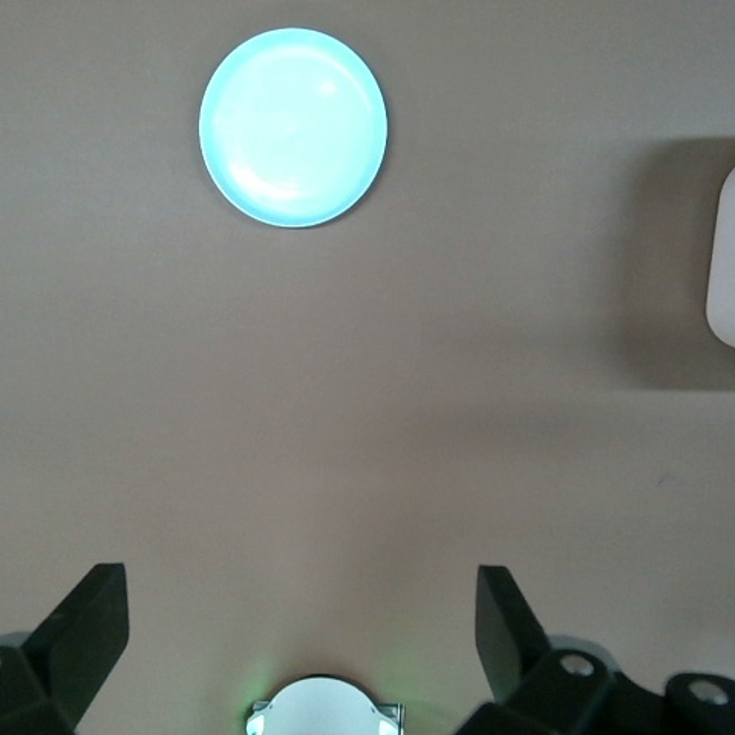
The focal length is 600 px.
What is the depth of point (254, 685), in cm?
73.5
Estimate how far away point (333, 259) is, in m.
0.623
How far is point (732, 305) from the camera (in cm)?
55.3
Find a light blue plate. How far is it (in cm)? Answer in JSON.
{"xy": [294, 121], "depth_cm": 59.0}
